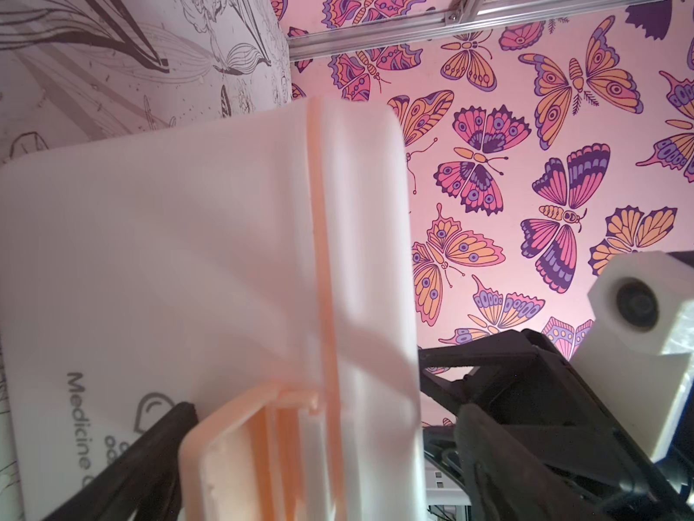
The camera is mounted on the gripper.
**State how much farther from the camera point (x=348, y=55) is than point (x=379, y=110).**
61 cm

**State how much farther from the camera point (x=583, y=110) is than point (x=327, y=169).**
59 cm

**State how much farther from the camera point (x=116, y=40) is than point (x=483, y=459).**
8 cm

